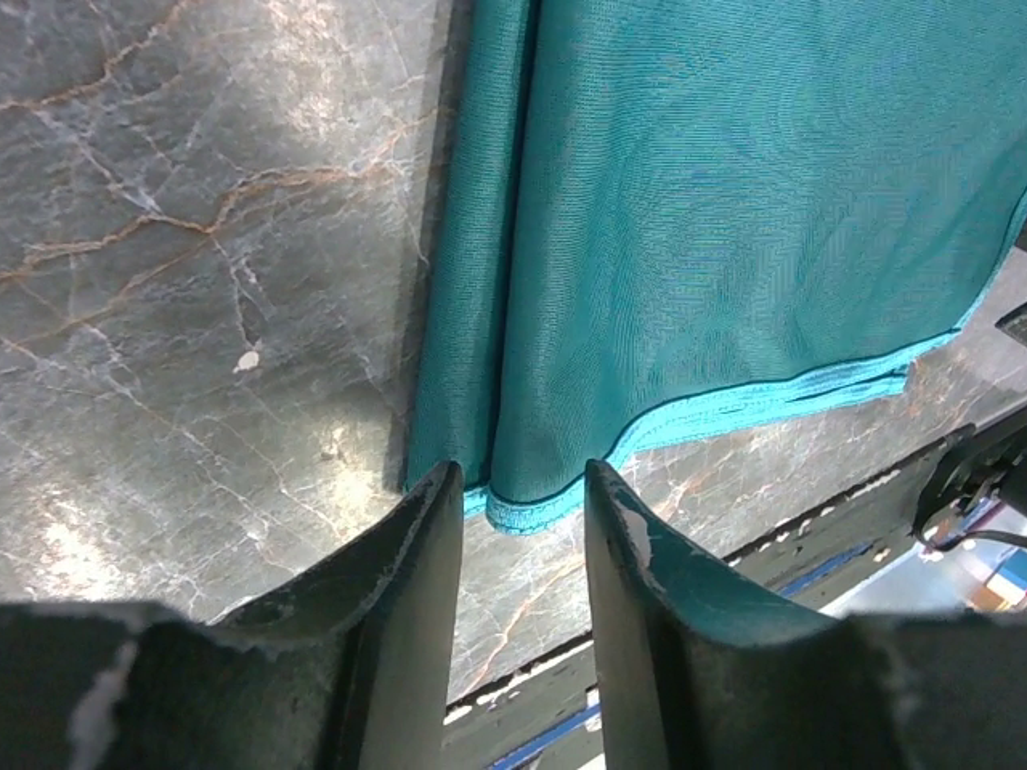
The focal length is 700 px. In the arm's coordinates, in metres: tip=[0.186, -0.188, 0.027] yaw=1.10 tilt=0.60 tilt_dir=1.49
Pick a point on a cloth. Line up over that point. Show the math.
Cloth: at (751, 169)
Spot straight below the gripper: (492, 442)
Error right in the picture: about 0.078 m
Error up in the picture: about 0.045 m
Picture right, in the arm's axes = (cos(yaw), sin(yaw)) = (cos(1.10), sin(1.10)) = (0.454, 0.891)
Picture up, in the arm's axes = (-sin(yaw), cos(yaw)) = (-0.891, 0.454)
Move = error right * picture right + error up * picture up = 0.078 * (0.454, 0.891) + 0.045 * (-0.891, 0.454) = (-0.005, 0.090) m
New position = tip + move = (0.186, -0.188) + (-0.005, 0.090) = (0.181, -0.098) m
Length of the move = sqrt((-0.005)^2 + 0.090^2) = 0.090 m
Lined up before the move (within 0.02 m)? 0.090 >= 0.02, so no
